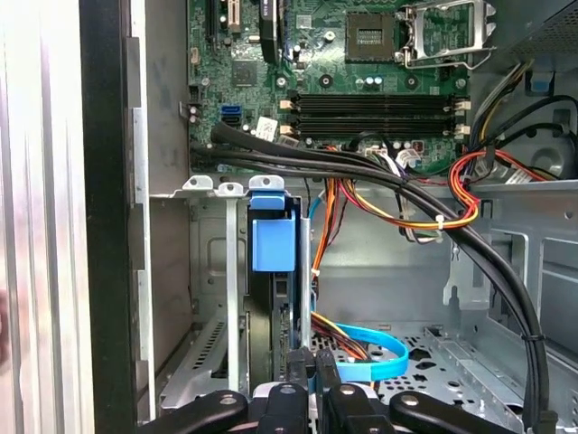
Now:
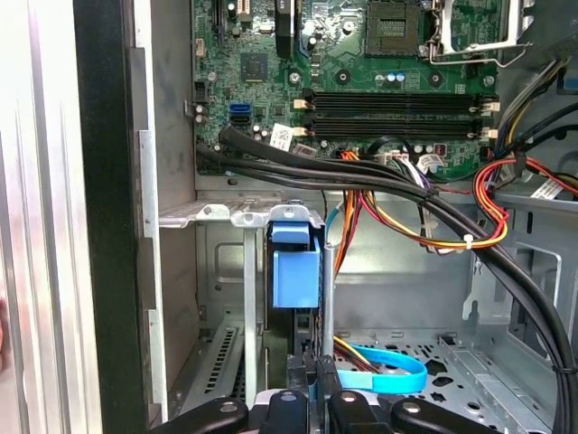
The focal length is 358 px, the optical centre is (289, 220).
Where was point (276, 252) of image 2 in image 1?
[255, 220]
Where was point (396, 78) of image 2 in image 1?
[374, 81]
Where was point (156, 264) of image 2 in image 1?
[146, 228]
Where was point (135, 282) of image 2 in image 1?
[125, 242]
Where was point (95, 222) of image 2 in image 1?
[91, 188]
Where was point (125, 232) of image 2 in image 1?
[118, 197]
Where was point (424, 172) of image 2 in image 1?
[402, 166]
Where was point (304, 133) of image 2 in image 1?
[290, 131]
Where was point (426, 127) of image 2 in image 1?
[404, 125]
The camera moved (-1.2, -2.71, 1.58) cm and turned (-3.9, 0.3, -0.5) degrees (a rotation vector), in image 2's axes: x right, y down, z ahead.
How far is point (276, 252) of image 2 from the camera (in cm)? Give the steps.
Match in image 1: (255, 220)
Lens distortion: small
Without the rotation = (255, 220) rotated by (3.9, -0.3, 0.5) degrees = (253, 195)
Disparity in y = 195 - 252 = -57 px
Pixels from centre = 195 - 220 = -25 px
Depth = (focal length * move down - pixels from centre * move ahead) / disparity = (358 * (-2.71) - (-25) * 1.58) / (-57) = (-970.18 - (-39.5)) / (-57) = -930.68 / (-57) = 16.3 cm
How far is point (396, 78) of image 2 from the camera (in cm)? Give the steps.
Match in image 1: (374, 81)
Lens distortion: small
Without the rotation = (374, 81) rotated by (3.9, -0.3, 0.5) degrees = (376, 53)
Disparity in y = 53 - 78 = -25 px
Pixels from centre = 53 - 220 = -167 px
Depth = (focal length * move down - pixels from centre * move ahead) / disparity = (358 * (-2.71) - (-167) * 1.58) / (-25) = (-970.18 - (-263.86)) / (-25) = -706.32 / (-25) = 28.3 cm
